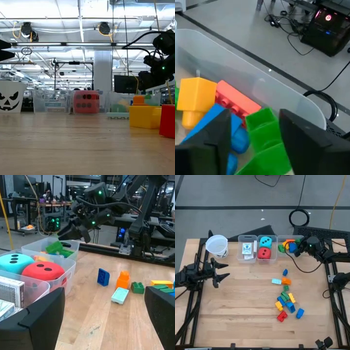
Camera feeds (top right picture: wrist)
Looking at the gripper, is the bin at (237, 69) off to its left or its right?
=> left
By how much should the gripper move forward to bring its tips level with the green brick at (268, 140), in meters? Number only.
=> 0.015
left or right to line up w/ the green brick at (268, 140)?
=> right
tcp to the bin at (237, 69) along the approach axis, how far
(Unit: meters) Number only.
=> 0.086
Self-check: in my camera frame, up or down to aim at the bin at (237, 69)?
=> up
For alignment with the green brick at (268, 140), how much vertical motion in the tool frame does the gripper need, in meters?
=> down: 0.034
